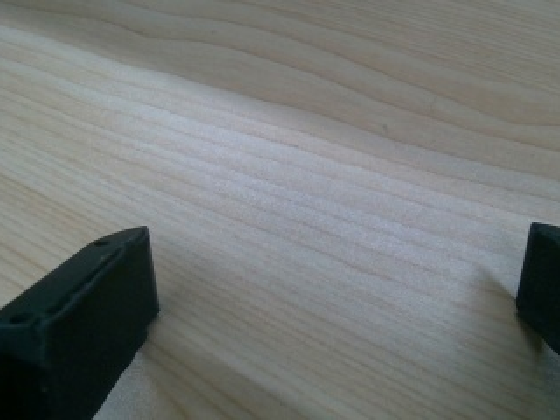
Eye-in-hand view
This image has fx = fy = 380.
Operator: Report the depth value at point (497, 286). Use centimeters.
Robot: Roughly 9.9 cm
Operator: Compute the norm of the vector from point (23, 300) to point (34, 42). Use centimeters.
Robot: Roughly 13.1 cm
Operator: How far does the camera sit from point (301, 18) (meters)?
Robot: Roughly 0.149 m
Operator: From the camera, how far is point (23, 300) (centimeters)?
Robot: Roughly 5.9 cm
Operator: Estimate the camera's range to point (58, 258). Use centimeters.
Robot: Roughly 11.1 cm
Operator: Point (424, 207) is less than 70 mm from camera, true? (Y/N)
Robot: N
